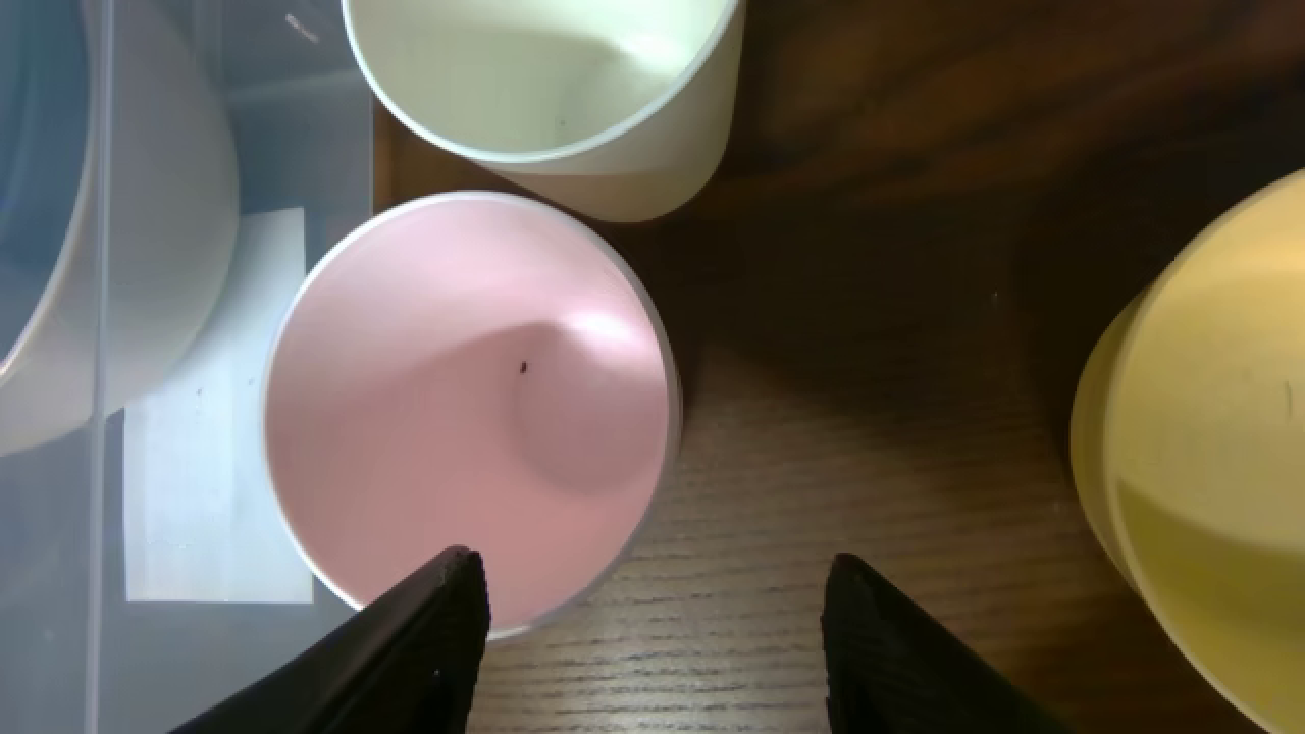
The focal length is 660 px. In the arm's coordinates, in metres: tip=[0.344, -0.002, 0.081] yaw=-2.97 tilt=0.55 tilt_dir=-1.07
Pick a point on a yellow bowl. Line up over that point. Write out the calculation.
Yellow bowl: pixel (1189, 400)
Going straight down, the gripper lands at: (710, 517)
Offset right in the image: about 0.119 m
Offset up in the image: about 0.032 m
Image right, in the arm's axes = (cos(yaw), sin(yaw)) = (cos(-2.97), sin(-2.97)) = (-0.985, -0.171)
Image up, in the arm's axes = (-sin(yaw), cos(yaw)) = (0.171, -0.985)
Move = offset right * image right + offset up * image up = 0.119 * (-0.985, -0.171) + 0.032 * (0.171, -0.985) = (-0.112, -0.052) m
Goal = tip + move = (0.344, -0.002) + (-0.112, -0.052) = (0.232, -0.054) m
Length of the move = sqrt((-0.112)^2 + (-0.052)^2) = 0.123 m
Already lined up (within 0.02 m)? 0.123 >= 0.02, so no
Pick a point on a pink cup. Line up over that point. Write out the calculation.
Pink cup: pixel (474, 396)
Going straight down, the gripper lands at: (710, 517)
Offset right in the image: about -0.063 m
Offset up in the image: about 0.032 m
Image right, in the arm's axes = (cos(yaw), sin(yaw)) = (cos(-2.97), sin(-2.97)) = (-0.985, -0.171)
Image up, in the arm's axes = (-sin(yaw), cos(yaw)) = (0.171, -0.985)
Move = offset right * image right + offset up * image up = -0.063 * (-0.985, -0.171) + 0.032 * (0.171, -0.985) = (0.068, -0.021) m
Goal = tip + move = (0.344, -0.002) + (0.068, -0.021) = (0.412, -0.023) m
Length of the move = sqrt(0.068^2 + (-0.021)^2) = 0.071 m
Already lined up (within 0.02 m)? 0.071 >= 0.02, so no
